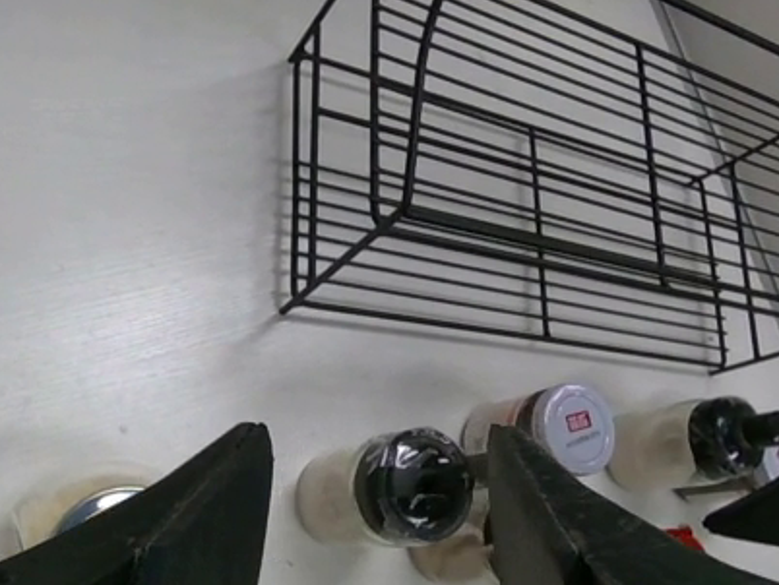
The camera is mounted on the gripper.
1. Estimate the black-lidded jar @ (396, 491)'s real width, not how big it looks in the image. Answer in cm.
5.9 cm
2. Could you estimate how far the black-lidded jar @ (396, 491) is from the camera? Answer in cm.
Its depth is about 39.1 cm.
